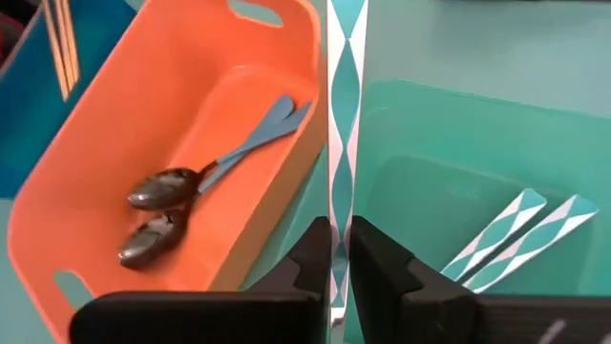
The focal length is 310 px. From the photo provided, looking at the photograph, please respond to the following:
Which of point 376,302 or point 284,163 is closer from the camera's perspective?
point 376,302

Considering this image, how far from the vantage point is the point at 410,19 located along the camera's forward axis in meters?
0.219

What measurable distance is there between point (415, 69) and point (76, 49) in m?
0.313

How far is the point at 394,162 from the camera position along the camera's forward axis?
0.200 m

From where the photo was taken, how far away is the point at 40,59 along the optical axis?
295 mm

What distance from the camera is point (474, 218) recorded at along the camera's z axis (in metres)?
0.173

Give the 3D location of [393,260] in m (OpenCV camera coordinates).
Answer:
(0.020, 0.020, 0.072)

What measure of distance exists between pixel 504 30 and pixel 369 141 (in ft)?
0.369

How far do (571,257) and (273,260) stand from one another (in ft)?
0.546

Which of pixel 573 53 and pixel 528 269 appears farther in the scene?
pixel 573 53

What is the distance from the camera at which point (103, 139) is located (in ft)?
0.718

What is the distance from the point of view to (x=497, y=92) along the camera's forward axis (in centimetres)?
19.1

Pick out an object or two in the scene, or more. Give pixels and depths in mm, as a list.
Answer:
- teal-and-white handle [340,215]: 99 mm
- coral tray [192,96]: 254 mm
- teal tray [458,143]: 188 mm

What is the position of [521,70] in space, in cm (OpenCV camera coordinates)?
(13.2, -6.5, 19.0)

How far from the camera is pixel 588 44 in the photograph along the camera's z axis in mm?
181

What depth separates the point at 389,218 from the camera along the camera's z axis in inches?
7.54

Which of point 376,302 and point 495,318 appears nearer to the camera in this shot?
point 495,318

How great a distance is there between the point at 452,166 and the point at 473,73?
0.066 meters
